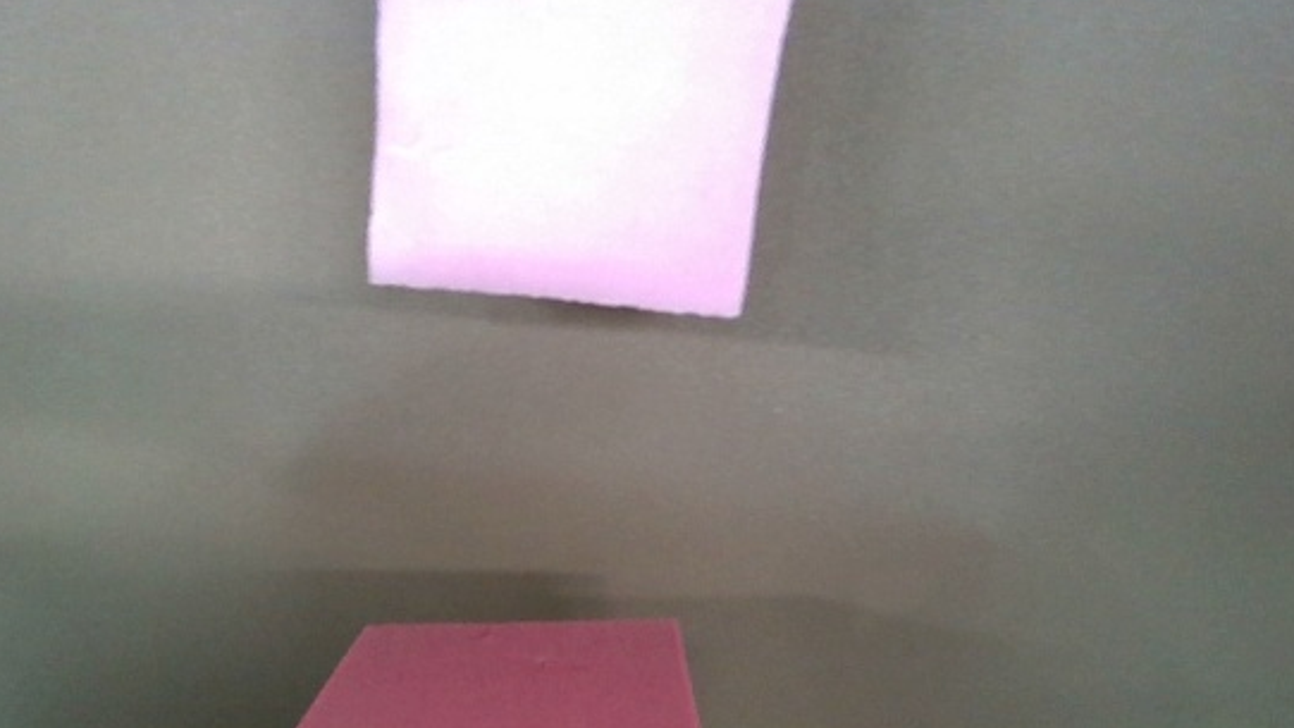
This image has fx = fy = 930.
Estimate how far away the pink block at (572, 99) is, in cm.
13.1
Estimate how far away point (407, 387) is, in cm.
21.2
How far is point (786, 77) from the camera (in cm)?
17.8
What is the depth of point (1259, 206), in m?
0.18
